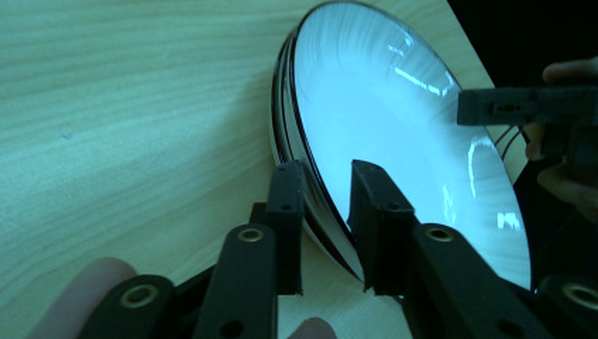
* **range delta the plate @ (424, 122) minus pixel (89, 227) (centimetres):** 12
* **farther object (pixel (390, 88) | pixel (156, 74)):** pixel (390, 88)
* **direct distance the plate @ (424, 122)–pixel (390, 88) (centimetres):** 4
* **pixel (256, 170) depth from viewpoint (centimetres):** 16
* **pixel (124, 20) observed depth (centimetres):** 15
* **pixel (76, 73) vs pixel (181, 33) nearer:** pixel (76, 73)
